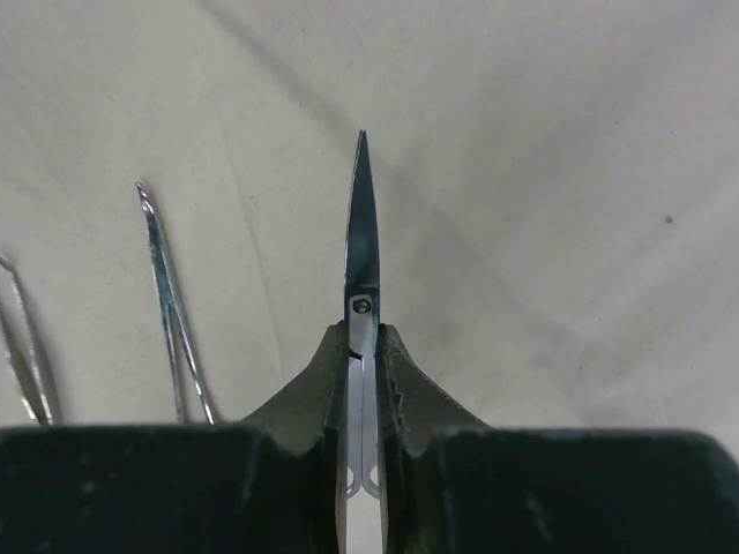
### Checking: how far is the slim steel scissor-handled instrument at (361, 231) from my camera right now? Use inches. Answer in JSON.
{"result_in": 5.3}

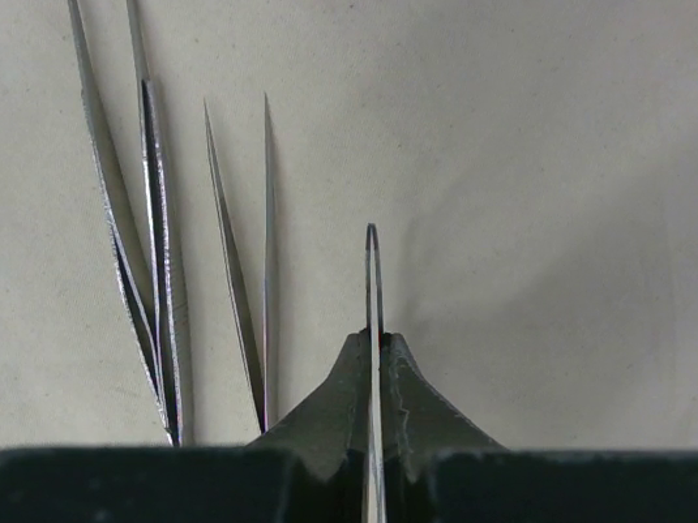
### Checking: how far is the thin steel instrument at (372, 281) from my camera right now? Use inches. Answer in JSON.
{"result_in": 6.4}

